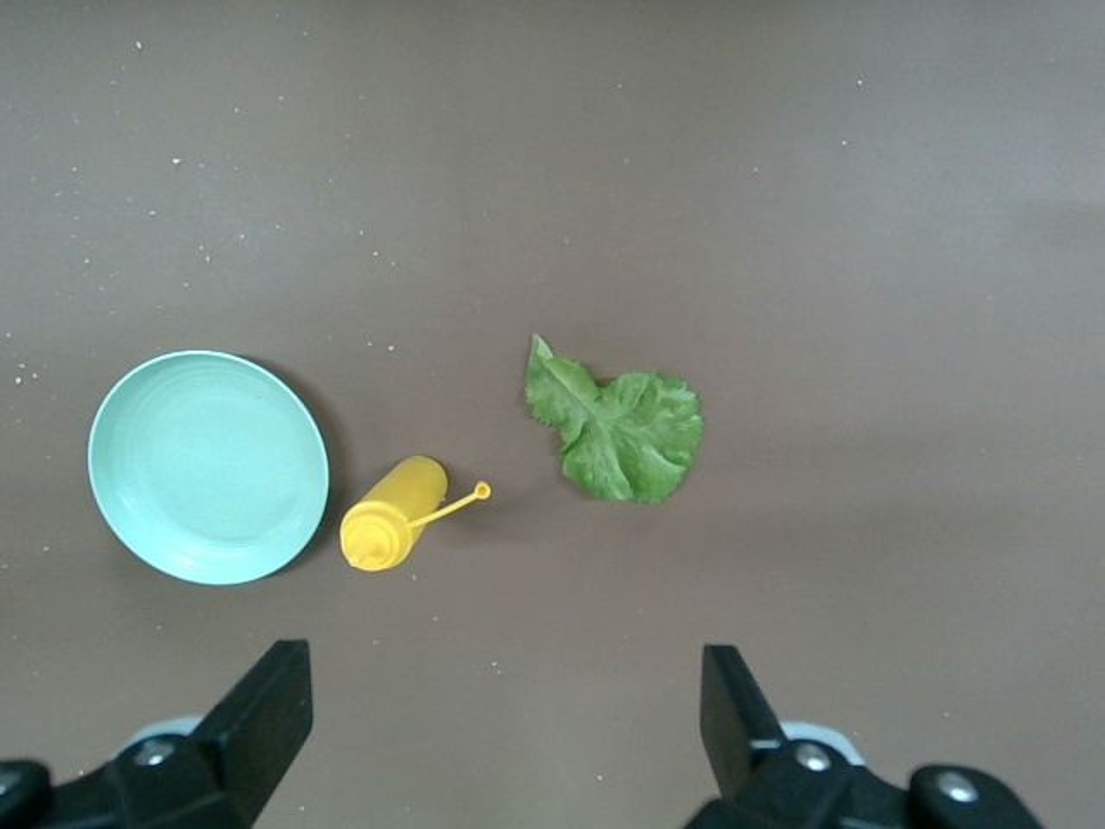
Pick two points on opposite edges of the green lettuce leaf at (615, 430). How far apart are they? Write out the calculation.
Real size ≈ 14.3 cm
Edges: (531, 405), (693, 454)
Apparent size = √((693 - 531)² + (454 - 405)²) = 169 px
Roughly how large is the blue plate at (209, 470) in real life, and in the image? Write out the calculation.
Real size ≈ 19.8 cm
Edges: (121, 380), (296, 555)
Apparent size = √((296 - 121)² + (555 - 380)²) = 247 px
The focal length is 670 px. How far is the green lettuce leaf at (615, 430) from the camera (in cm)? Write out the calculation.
Depth = focal length × real size / apparent size = 670 × 14.3 / 169 = 56.7 cm
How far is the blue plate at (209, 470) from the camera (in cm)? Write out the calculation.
Depth = focal length × real size / apparent size = 670 × 19.8 / 247 = 53.7 cm
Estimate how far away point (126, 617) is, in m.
0.595
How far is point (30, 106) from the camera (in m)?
0.524
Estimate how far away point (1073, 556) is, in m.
0.583
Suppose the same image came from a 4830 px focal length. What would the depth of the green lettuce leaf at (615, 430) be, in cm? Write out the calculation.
Depth = focal length × real size / apparent size = 4830 × 14.3 / 169 = 408.7 cm
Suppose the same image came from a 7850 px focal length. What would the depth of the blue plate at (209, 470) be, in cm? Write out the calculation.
Depth = focal length × real size / apparent size = 7850 × 19.8 / 247 = 629.3 cm
